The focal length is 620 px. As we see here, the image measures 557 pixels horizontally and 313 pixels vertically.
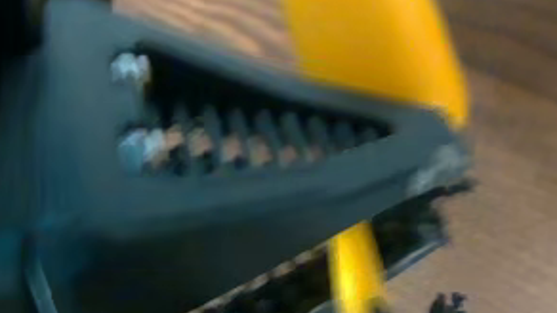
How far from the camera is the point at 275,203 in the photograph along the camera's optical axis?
87mm

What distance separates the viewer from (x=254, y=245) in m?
0.086

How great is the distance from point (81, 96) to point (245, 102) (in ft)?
0.107

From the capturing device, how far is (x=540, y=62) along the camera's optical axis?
22.9cm

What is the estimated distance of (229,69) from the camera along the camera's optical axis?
11.2 centimetres

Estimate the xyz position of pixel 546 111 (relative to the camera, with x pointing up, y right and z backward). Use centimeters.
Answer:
(1.7, 10.0, -22.2)

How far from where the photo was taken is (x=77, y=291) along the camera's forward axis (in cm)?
7.0

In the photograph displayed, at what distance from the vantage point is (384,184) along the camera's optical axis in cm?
9.9

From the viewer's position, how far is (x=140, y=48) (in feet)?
0.356

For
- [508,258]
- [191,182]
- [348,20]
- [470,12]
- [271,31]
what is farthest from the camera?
[271,31]

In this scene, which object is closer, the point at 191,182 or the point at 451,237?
the point at 191,182

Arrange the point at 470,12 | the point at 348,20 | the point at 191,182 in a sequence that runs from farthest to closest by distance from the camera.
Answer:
the point at 470,12, the point at 348,20, the point at 191,182

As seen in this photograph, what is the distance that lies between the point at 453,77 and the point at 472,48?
135 mm

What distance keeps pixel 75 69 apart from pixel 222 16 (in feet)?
1.006

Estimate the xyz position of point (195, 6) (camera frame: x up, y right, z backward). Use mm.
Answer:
(100, -54, -417)

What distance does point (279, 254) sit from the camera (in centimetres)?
9.0

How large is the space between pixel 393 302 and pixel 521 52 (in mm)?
112

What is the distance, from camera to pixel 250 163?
10.3cm

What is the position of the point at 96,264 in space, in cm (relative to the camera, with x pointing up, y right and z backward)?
(-1.2, -2.0, -7.0)

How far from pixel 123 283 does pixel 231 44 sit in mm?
313

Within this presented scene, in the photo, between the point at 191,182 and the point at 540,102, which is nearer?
the point at 191,182

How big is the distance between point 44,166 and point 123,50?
34 millimetres

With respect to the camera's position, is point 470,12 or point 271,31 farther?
point 271,31
